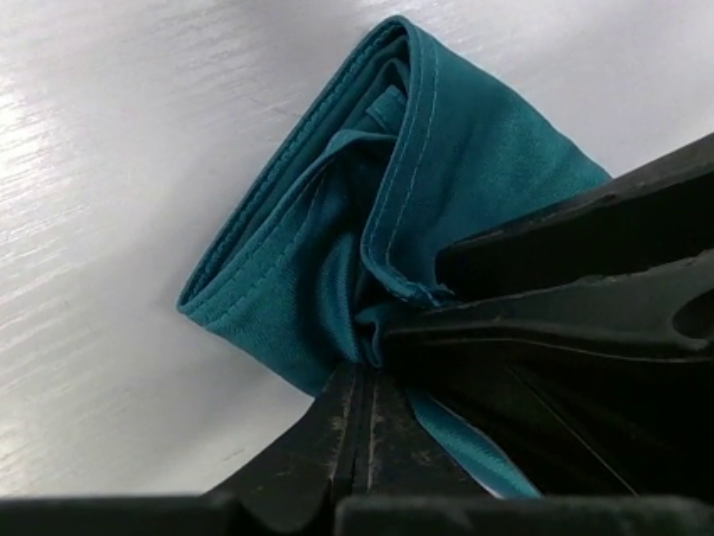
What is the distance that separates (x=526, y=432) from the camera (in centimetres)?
11.7

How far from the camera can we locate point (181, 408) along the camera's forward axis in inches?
6.50

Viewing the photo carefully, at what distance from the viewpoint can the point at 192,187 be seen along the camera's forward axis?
156 millimetres

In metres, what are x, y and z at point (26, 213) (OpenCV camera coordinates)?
(-0.071, -0.012, 0.145)

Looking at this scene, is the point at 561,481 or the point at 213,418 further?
the point at 213,418

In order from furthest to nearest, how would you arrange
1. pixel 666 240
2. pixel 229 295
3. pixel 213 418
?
pixel 213 418
pixel 229 295
pixel 666 240

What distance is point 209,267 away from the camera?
15.2 centimetres

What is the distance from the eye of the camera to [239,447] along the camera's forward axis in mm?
172

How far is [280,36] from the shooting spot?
0.511ft

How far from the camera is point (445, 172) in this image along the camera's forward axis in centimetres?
15.2

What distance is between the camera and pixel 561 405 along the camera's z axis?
10.4cm

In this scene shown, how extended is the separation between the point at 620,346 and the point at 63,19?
0.126 meters

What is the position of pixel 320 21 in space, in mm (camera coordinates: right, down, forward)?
(-8, -58, 158)

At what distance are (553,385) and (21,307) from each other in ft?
0.378

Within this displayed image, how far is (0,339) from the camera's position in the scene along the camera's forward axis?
148 millimetres

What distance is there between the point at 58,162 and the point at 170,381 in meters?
0.056

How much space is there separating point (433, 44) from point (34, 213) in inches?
3.74

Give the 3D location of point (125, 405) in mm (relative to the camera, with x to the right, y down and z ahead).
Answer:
(-56, 33, 160)

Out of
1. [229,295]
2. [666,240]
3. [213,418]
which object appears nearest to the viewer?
[666,240]

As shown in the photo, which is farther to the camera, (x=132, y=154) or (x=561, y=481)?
(x=132, y=154)

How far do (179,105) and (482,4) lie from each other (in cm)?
8.1

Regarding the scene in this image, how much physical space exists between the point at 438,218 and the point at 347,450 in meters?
0.075

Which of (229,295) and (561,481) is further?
(229,295)
